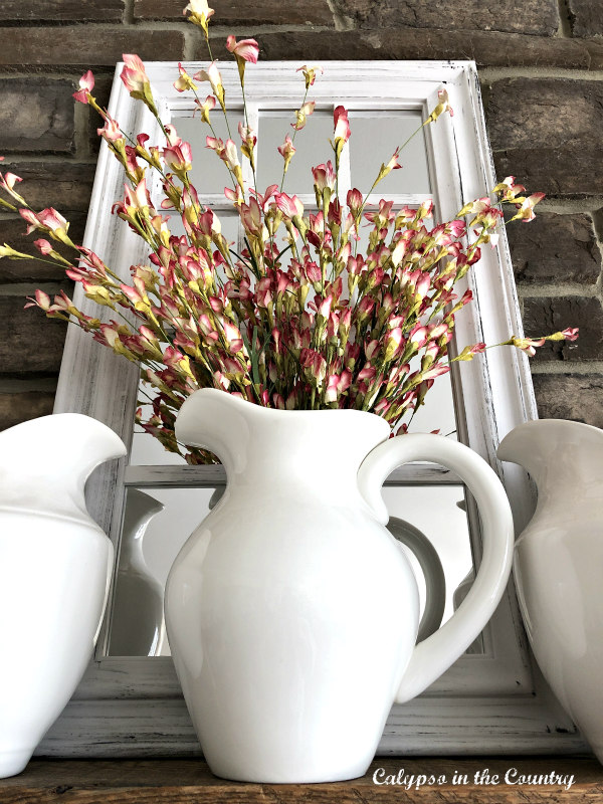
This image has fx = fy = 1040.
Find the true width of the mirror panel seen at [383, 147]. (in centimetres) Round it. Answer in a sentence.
The span of the mirror panel seen at [383, 147] from edge to edge is 10 centimetres.
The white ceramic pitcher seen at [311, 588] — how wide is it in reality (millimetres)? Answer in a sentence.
The white ceramic pitcher seen at [311, 588] is roughly 205 millimetres across.
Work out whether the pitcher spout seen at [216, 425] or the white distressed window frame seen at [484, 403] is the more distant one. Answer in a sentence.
Measured from the camera, the farther of the pitcher spout seen at [216, 425] and the white distressed window frame seen at [484, 403] is the white distressed window frame.
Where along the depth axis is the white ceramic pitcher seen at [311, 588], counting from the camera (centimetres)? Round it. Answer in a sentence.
Relative to the camera, the white ceramic pitcher seen at [311, 588] sits at a depth of 65 centimetres.
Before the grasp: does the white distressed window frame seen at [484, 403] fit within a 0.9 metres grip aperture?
yes
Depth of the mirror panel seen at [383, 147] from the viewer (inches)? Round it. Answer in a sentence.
The distance between the lens and the mirror panel seen at [383, 147] is 41 inches.
